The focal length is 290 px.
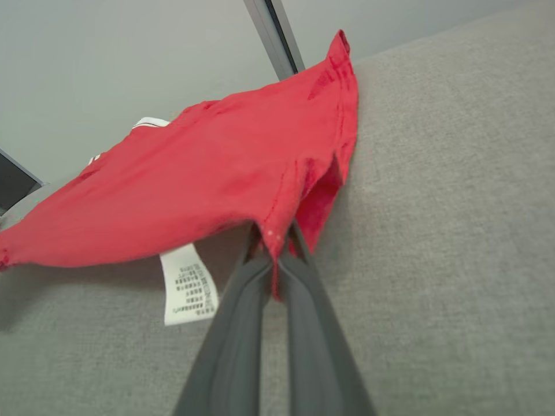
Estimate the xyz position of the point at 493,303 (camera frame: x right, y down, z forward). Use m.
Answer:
(0.088, 0.039, 0.113)

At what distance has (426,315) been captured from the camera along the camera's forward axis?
0.12 meters

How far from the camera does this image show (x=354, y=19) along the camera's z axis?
1.741 ft

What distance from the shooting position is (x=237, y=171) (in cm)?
21.1

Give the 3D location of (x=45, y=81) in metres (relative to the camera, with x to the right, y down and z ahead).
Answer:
(-0.598, -0.328, 0.707)

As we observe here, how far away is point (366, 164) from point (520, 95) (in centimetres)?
10.8

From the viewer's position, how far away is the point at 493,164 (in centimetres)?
15.1

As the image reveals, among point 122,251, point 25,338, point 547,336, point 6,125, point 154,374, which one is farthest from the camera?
point 6,125

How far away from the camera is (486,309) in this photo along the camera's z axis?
0.369ft

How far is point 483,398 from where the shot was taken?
0.319 ft

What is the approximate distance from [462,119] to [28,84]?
3.230 ft

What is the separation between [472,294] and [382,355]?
0.151ft

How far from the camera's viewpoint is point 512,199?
0.14m

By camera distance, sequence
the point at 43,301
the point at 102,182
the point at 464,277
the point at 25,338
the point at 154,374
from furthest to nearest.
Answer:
the point at 102,182
the point at 43,301
the point at 25,338
the point at 154,374
the point at 464,277

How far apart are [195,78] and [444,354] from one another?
70.2cm

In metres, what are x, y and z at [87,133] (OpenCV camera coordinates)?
(-0.564, -0.221, 0.825)

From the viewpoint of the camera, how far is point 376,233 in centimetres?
15.2

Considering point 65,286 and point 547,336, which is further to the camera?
point 65,286

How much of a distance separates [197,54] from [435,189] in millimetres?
620

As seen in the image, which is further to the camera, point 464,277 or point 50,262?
point 50,262

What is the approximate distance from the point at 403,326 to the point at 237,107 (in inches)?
10.07

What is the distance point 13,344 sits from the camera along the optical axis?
225mm

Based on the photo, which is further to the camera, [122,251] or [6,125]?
[6,125]
